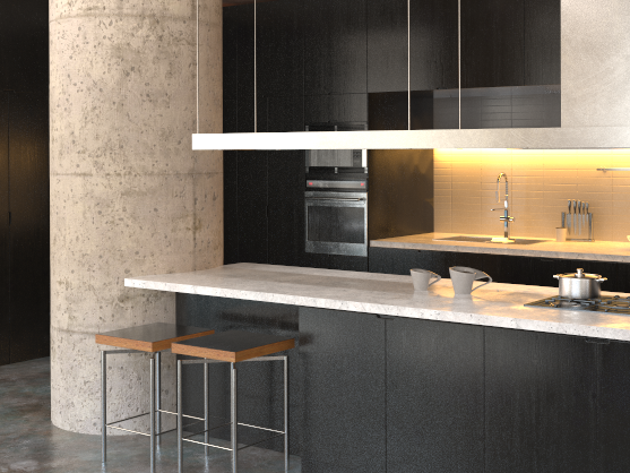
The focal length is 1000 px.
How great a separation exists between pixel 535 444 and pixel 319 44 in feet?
16.1

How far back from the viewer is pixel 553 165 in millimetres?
8280

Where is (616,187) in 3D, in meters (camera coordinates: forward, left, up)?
(7.94, -2.44, 0.39)

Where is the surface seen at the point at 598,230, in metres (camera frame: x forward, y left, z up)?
(8.06, -2.32, 0.04)

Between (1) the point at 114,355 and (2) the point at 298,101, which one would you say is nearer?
(1) the point at 114,355

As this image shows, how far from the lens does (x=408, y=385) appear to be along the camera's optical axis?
4.78 meters

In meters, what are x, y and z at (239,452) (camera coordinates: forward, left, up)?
(5.82, 0.42, -1.20)

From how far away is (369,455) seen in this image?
195 inches

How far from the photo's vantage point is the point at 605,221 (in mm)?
8016

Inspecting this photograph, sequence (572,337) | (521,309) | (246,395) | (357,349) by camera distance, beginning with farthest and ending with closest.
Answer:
1. (246,395)
2. (357,349)
3. (521,309)
4. (572,337)

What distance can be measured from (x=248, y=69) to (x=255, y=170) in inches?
35.8

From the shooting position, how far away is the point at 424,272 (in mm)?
5371

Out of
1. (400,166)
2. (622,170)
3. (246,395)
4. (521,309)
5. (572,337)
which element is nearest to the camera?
(572,337)

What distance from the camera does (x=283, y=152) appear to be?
8.83 metres

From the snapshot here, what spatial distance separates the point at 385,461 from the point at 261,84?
15.7 feet

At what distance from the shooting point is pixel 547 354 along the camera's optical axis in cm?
430

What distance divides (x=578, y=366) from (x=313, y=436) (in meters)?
1.54

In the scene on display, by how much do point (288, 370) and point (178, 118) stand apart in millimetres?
1759

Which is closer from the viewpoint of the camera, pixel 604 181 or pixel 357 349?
pixel 357 349

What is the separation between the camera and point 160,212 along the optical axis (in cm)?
616

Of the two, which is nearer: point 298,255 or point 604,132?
point 604,132

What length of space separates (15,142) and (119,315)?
2.72 m

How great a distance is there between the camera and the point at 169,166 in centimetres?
617
